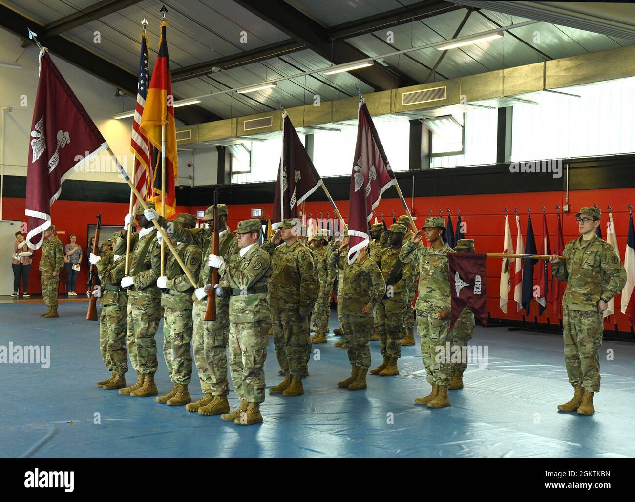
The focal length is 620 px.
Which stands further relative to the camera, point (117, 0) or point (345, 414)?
point (117, 0)

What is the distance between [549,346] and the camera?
981 cm

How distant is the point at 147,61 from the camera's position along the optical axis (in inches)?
256

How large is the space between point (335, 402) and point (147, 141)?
10.3 feet

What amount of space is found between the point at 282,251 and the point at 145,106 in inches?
78.1

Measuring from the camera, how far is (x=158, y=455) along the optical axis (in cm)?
426

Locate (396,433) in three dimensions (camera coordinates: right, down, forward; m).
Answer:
(0.62, 1.44, 4.90)

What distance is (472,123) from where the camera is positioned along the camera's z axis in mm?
13172

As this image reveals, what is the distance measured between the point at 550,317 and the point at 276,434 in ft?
27.1

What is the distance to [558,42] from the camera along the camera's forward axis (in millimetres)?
10555

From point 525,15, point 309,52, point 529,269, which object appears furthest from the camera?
point 309,52

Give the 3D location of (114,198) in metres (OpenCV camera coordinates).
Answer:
(-6.11, -1.59, 18.66)

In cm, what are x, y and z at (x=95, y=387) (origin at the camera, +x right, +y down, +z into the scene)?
(-229, 141, 640)

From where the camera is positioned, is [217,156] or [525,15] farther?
[217,156]

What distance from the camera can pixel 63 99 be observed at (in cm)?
562

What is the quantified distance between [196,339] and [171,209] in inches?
60.0

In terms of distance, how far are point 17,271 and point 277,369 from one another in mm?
11110

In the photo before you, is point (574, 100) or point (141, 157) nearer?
point (141, 157)

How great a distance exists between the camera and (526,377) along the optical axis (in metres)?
7.38

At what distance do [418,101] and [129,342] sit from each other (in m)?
8.25

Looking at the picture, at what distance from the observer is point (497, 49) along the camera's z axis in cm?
1129

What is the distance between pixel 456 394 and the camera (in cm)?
645
